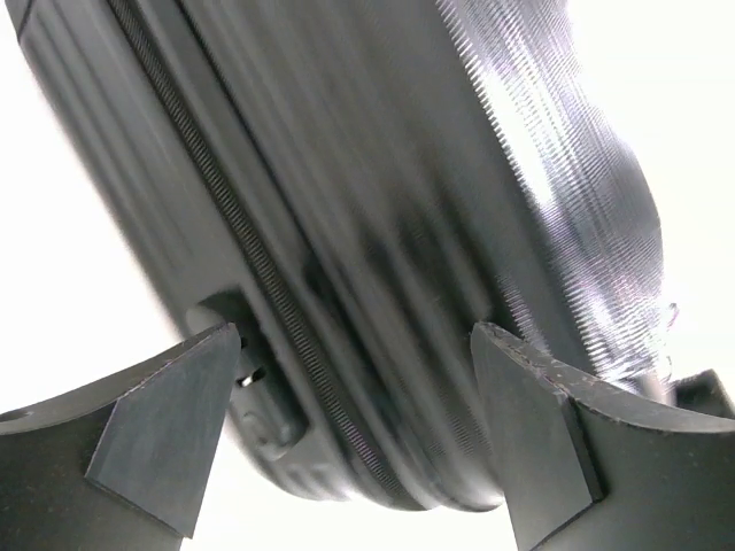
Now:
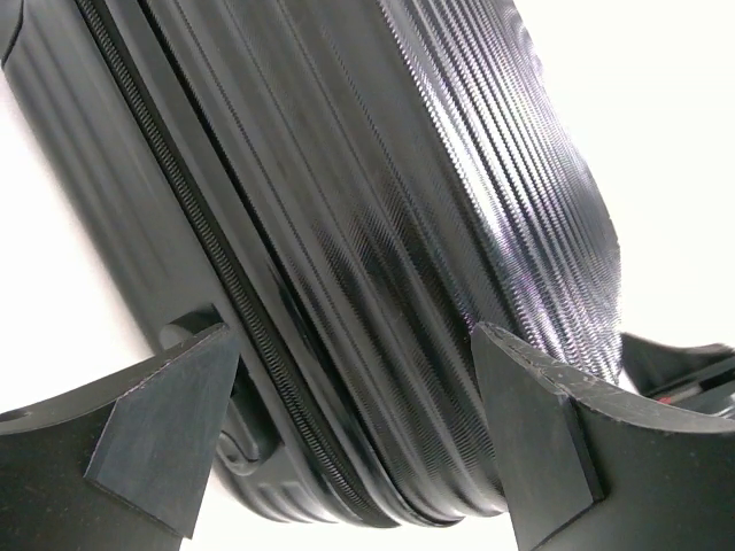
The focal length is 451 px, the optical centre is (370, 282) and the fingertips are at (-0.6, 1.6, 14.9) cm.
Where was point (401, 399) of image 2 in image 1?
[436, 381]
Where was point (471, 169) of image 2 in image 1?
[515, 137]
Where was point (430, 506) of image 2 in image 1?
[465, 493]
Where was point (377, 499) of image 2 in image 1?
[409, 485]
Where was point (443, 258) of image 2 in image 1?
[485, 235]
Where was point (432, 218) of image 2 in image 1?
[473, 192]
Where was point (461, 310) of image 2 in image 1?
[503, 289]
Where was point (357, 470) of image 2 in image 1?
[388, 454]
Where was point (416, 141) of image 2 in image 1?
[456, 108]
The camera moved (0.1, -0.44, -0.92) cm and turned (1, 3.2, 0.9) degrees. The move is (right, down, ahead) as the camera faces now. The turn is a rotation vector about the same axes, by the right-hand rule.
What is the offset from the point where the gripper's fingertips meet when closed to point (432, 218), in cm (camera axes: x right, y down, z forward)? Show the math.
In image 1: (473, 192)
Lens distortion: small
Without the rotation = (473, 192) rotated by (-1, -3.2, -0.9) degrees = (445, 200)
Parallax in y = 200 − 218 = -18 px
Pixels from centre = 200 − 282 = -82 px
Depth = (focal length × move down − pixels from centre × move ahead) / parallax = (451 × (-0.44) − (-82) × (-0.92)) / (-18) = (-198.44 − 75.44) / (-18) = -273.88 / (-18) = 15.2 cm
Right of the camera = (x − centre x) × depth / focal length = (432 − 370) × 15.2 / 451 = 2.1 cm
Down from the camera = (y − centre y) × depth / focal length = (218 − 282) × 15.2 / 451 = -2.2 cm
Offset = (right, down, depth) − fingertips = (2.1, -2.2, 15.2) − (-0.6, 1.6, 14.9) = (2.7, -3.8, 0.3) cm
Would the fingertips close on that exact spot? no
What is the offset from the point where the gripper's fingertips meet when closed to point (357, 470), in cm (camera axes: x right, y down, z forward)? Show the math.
In image 1: (388, 454)
Lens distortion: small
Without the rotation = (388, 454) rotated by (-1, -3.2, -0.9) degrees = (366, 463)
Parallax in x = 366 − 357 = 9 px, too small to triangulate
Depth ≈ 20.1 cm
Right of the camera = (x − centre x) × depth / focal length = (357 − 370) × 20.1 / 451 = -0.6 cm
Down from the camera = (y − centre y) × depth / focal length = (470 − 282) × 20.1 / 451 = 8.4 cm
Offset = (right, down, depth) − fingertips = (-0.6, 8.4, 20.1) − (-0.6, 1.6, 14.9) = (0.0, 6.8, 5.2) cm
Would the fingertips close on that exact spot? no
